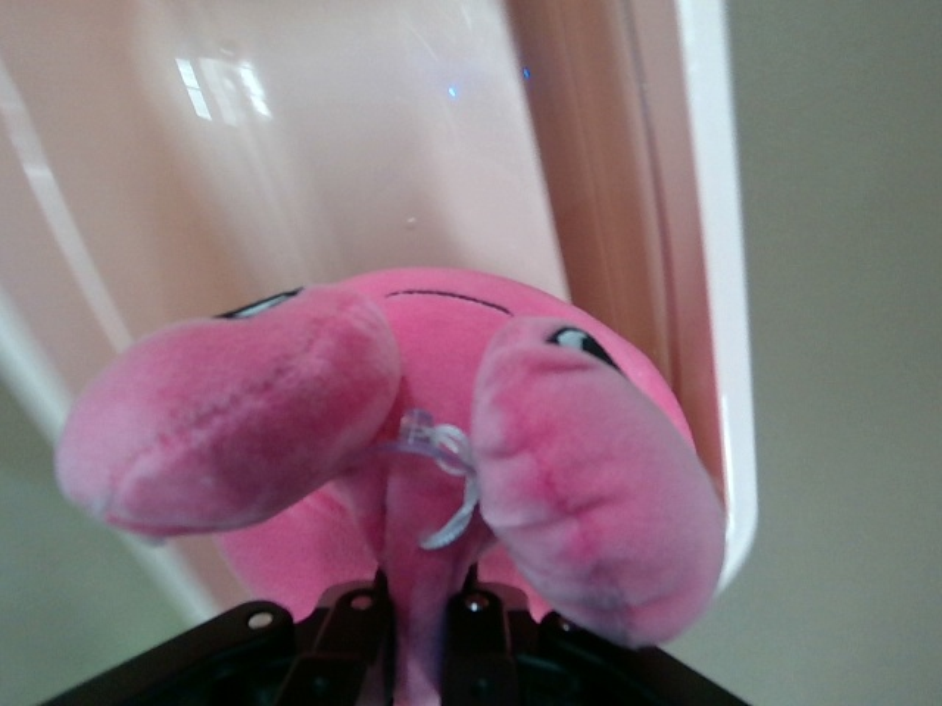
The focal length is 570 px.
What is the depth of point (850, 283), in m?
0.326
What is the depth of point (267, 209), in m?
0.289
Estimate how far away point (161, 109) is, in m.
0.260
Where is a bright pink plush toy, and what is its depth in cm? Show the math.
Pixel: (420, 425)
Edge pixels: (335, 286), (438, 670)
Size in the image = √((438 - 335)² + (670 - 286)²) = 398 px
Real size ≈ 7.9 cm
Depth = focal length · real size / size in the image = 570 · 7.9 / 398 = 11.3 cm
